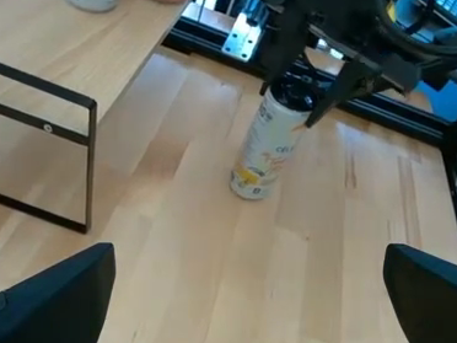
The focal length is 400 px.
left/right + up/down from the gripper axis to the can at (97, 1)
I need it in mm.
132 millimeters to the left / 100 millimeters up.
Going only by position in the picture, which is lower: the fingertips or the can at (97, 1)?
The fingertips.
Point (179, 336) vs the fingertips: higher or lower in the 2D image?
Lower.
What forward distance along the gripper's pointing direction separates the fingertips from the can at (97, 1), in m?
0.366 meters.
